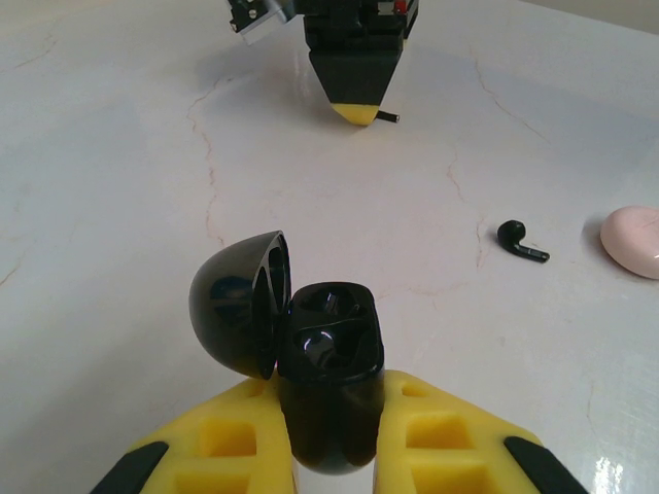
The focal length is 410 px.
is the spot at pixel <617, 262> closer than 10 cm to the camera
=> No.
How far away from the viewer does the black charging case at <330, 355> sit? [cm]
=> Depth: 8.2 cm.
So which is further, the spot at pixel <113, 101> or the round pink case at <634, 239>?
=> The spot at pixel <113, 101> lies farther out.
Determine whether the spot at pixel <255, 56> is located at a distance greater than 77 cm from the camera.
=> No.
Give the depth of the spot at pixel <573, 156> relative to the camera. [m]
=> Approximately 0.310 m.
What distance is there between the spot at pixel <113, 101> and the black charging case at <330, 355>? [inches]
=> About 13.1 in apart.
